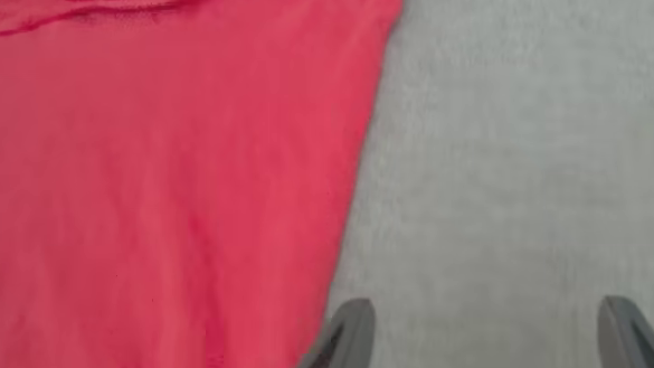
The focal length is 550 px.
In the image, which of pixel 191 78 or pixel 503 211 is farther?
pixel 191 78

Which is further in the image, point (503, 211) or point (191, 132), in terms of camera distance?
point (191, 132)

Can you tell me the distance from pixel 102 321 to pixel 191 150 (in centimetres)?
8.4

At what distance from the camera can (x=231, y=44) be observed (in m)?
0.32

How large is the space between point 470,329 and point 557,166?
0.09 meters

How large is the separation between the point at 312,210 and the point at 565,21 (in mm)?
165

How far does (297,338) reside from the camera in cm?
22.0

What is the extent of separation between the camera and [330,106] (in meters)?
0.28

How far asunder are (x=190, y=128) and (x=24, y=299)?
3.97 inches

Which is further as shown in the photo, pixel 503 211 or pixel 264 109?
pixel 264 109

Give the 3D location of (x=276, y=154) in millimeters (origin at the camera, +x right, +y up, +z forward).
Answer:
(-22, 13, 269)

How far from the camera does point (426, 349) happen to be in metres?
0.21

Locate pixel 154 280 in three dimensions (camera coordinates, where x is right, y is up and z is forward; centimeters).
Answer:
(-7.0, -4.1, 25.4)

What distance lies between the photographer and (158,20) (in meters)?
0.34

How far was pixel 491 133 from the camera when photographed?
9.83 inches

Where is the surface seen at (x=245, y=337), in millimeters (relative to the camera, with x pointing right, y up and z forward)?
(-31, -61, 228)

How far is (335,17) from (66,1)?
0.16 meters

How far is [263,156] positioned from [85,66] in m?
0.12

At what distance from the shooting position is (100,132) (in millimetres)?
306

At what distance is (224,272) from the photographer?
24.5 centimetres

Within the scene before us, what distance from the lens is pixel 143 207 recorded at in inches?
10.78
